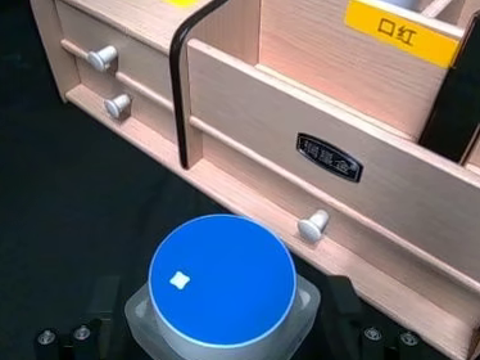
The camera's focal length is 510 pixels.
I'm curious how wide the blue lid is.
5.3 centimetres
What's the camera depth reading for the blue lid?
18.4 centimetres
